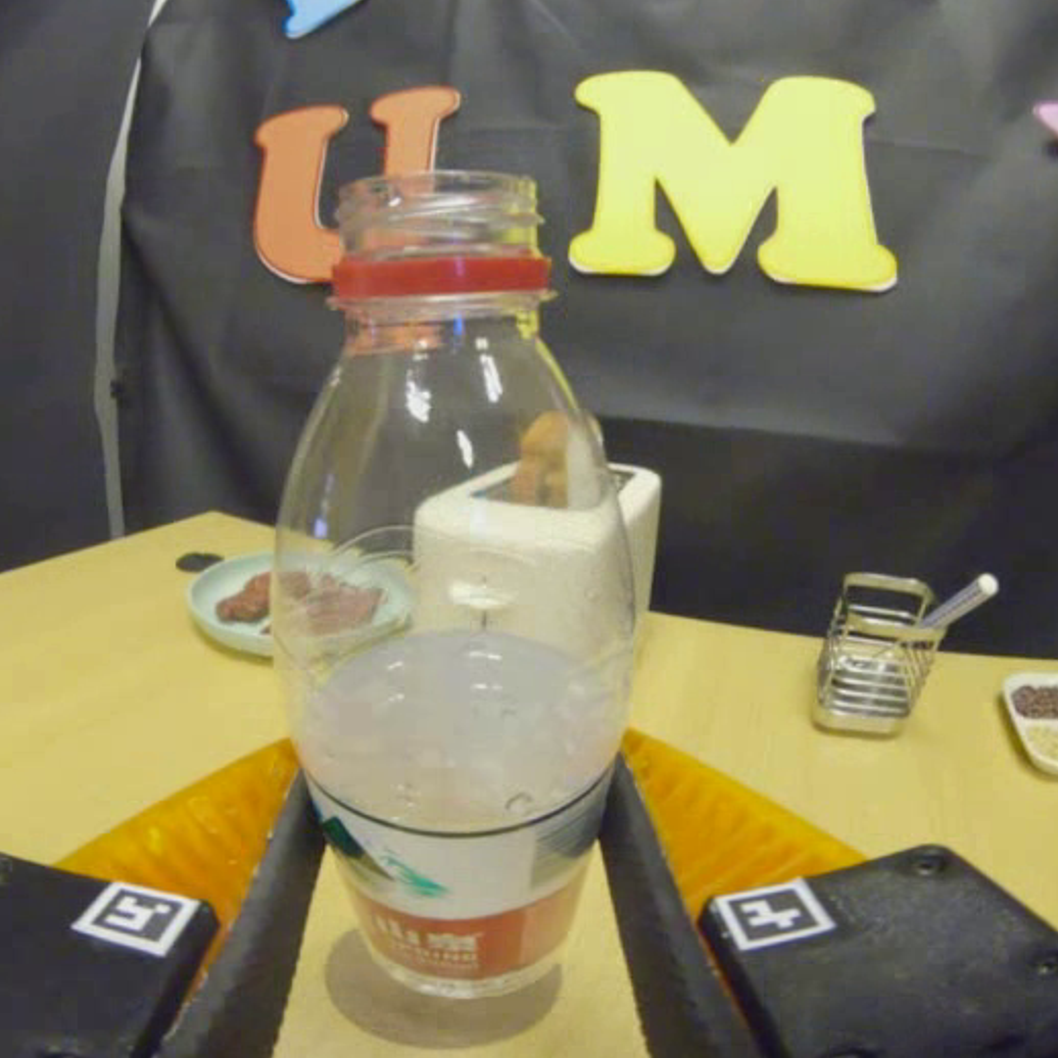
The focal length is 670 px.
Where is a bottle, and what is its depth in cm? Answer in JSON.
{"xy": [450, 536], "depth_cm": 8.9}
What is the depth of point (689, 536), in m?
0.619
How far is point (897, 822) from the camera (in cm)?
25.7
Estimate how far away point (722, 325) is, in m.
0.585
